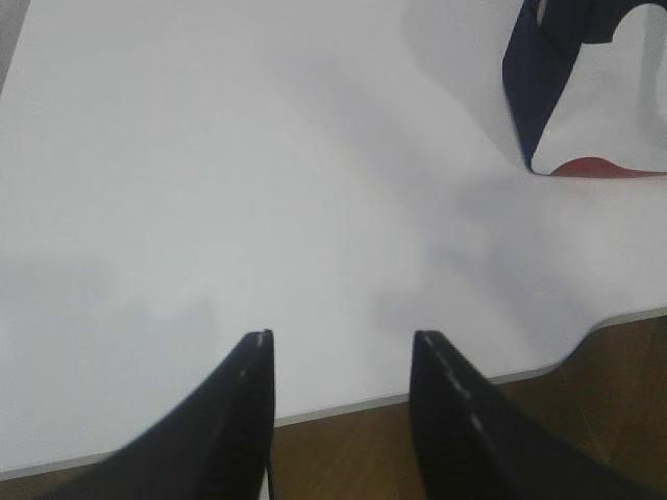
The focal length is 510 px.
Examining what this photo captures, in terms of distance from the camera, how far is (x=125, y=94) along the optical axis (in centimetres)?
38.8

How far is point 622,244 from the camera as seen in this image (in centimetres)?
31.7

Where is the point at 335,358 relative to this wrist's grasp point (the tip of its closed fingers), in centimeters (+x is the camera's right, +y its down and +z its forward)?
(-0.3, 3.2, 14.6)

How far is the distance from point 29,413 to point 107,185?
14.6cm

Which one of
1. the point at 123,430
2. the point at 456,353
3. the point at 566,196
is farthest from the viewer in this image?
the point at 566,196

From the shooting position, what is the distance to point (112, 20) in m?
0.45

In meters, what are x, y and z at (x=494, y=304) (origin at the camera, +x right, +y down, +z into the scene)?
(0.088, 0.039, 0.287)

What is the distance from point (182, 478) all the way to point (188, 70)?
0.39m

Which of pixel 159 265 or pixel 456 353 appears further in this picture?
pixel 159 265

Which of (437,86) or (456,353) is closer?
(456,353)

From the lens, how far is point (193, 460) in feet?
0.23

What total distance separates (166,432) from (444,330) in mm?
218

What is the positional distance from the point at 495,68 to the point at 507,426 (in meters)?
0.40

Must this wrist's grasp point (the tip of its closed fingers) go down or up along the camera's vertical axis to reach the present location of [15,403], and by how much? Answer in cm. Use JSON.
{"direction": "down", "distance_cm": 4.9}

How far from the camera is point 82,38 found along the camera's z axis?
430 mm

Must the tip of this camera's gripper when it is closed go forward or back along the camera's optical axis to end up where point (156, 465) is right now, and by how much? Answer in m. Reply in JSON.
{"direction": "back", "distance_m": 0.051}

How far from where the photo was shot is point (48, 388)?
255 millimetres

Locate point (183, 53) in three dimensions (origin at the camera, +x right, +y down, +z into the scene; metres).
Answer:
(-0.126, -0.149, 0.421)

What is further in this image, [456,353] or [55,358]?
[55,358]

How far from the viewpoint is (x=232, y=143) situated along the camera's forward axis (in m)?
0.36

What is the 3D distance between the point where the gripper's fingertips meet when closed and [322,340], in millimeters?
154

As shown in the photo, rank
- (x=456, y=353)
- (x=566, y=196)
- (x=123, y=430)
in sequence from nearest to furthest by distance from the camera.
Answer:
(x=456, y=353) → (x=123, y=430) → (x=566, y=196)

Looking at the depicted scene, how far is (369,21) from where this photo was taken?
0.46 m

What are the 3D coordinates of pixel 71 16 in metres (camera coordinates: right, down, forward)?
(-0.231, -0.191, 0.449)

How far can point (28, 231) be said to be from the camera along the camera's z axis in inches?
12.23

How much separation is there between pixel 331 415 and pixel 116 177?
20.9 cm

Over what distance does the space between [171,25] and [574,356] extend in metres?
0.40
